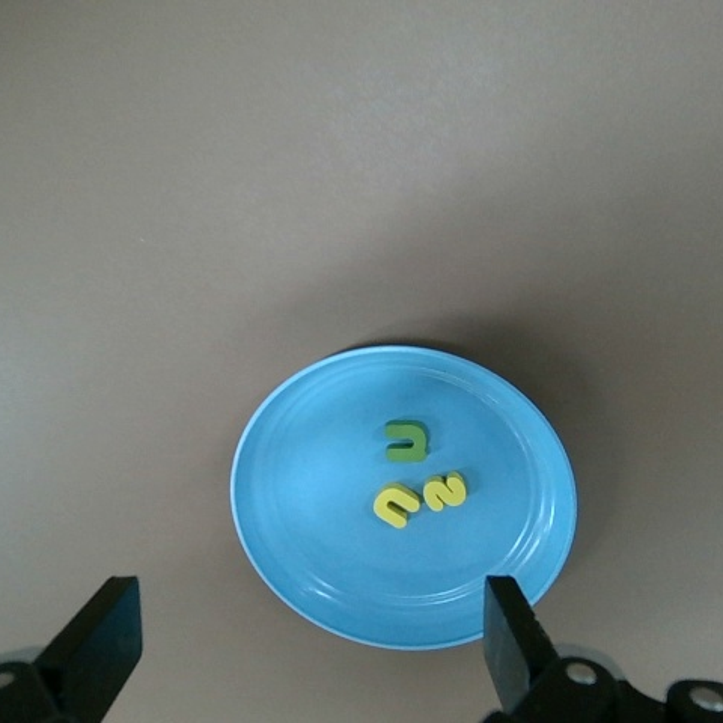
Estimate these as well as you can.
Input: how far do I still have to push forward to be even with the blue plate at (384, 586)
Output: 7.8 inches
Input: Which way must you shift to be aligned with the blue plate: left or right?
Output: right
